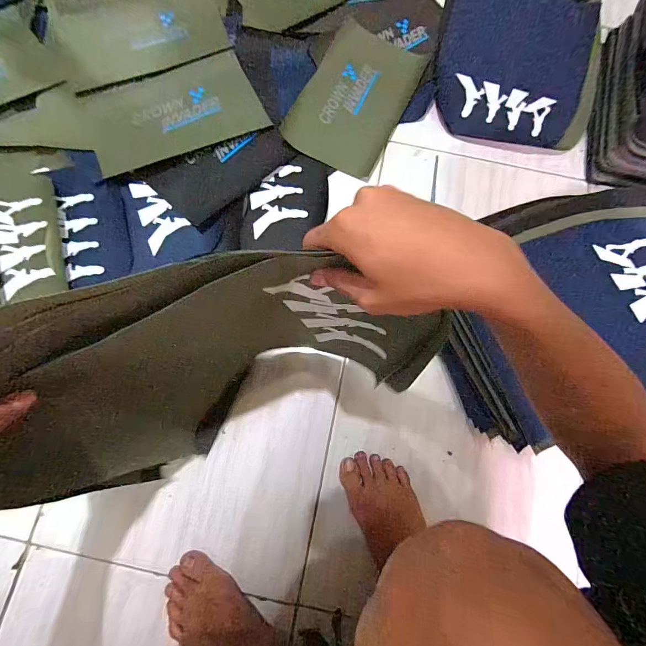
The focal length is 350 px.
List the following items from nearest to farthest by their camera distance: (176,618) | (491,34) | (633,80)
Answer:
(176,618) < (633,80) < (491,34)

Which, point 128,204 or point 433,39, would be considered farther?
point 433,39

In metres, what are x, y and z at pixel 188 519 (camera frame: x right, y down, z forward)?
(-0.195, 0.284, 0.509)

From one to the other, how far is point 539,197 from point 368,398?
0.478 m

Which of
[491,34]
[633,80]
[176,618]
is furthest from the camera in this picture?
[491,34]

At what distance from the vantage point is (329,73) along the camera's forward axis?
68.3 cm

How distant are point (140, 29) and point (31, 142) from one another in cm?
31.1

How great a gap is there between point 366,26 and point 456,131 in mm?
290

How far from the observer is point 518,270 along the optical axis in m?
0.217

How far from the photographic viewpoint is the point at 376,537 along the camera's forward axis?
0.495m

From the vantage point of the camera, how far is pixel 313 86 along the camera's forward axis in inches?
26.61

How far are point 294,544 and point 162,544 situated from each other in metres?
0.187

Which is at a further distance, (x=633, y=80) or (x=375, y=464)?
(x=633, y=80)

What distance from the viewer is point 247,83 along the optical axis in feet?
2.215

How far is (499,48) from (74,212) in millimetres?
862

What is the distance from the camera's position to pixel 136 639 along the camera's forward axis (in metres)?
0.471

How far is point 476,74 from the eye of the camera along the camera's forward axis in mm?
690

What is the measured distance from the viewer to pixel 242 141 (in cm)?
65.3

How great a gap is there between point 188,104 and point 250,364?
1.664 feet

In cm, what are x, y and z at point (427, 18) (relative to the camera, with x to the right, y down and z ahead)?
(21.4, -62.4, 72.2)

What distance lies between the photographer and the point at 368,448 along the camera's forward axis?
54.6 cm

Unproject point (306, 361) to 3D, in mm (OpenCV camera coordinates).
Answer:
(-27, 62, 569)

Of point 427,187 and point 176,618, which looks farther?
point 427,187
